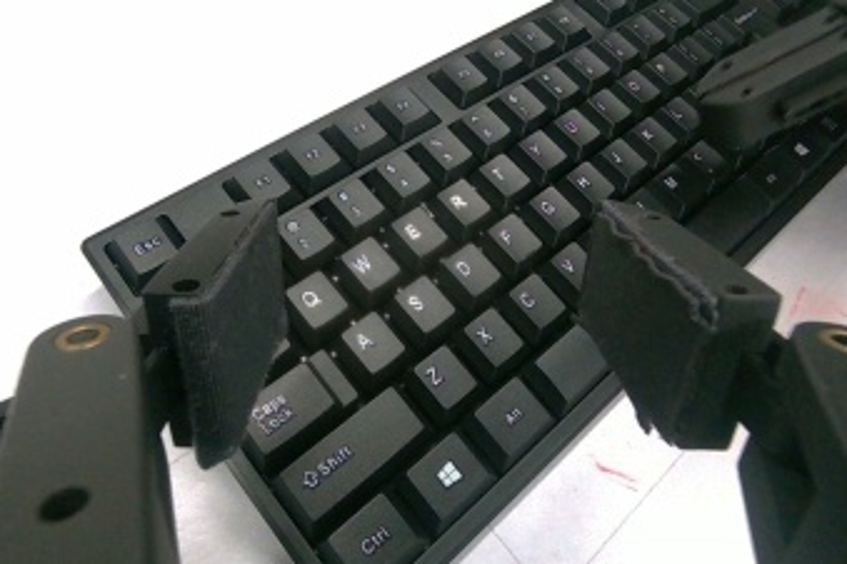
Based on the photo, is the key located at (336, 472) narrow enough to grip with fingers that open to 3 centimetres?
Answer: Yes.
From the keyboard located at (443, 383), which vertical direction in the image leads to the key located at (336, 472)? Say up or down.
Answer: Down.
